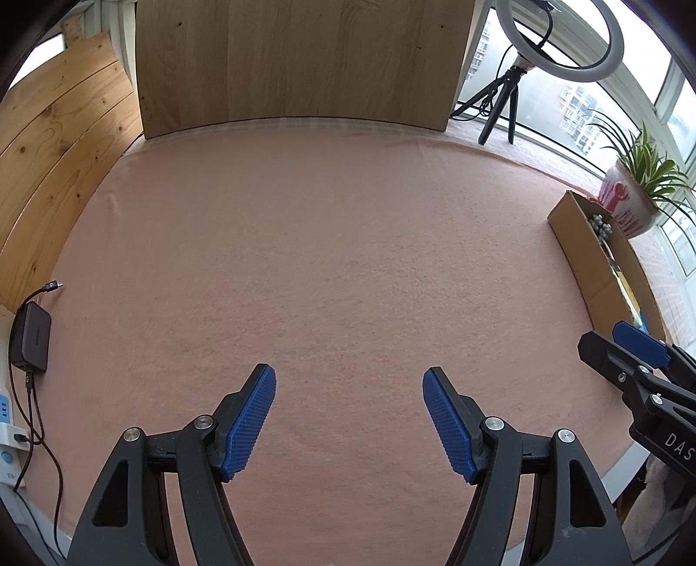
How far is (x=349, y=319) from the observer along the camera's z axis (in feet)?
0.656

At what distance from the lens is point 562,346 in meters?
0.212

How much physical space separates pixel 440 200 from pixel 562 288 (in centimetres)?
18.8

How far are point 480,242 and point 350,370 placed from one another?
19.5cm

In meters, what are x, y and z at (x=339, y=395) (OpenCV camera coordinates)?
(-0.006, 0.067, 0.172)

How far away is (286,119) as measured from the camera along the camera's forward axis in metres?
0.350

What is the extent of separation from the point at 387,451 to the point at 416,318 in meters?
0.103

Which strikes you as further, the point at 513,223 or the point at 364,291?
the point at 513,223

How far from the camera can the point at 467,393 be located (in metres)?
0.181

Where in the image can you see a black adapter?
(31, 335)

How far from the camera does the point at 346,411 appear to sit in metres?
0.167

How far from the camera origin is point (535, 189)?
0.355 meters

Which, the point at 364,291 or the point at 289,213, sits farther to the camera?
the point at 289,213

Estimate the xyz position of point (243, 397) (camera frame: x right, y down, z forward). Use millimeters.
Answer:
(-39, 37, 88)

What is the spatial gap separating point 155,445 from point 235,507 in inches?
4.27

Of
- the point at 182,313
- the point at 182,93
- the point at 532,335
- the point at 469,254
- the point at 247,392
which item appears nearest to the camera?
the point at 247,392

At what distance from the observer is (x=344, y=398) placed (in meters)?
0.172

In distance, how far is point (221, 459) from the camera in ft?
0.201
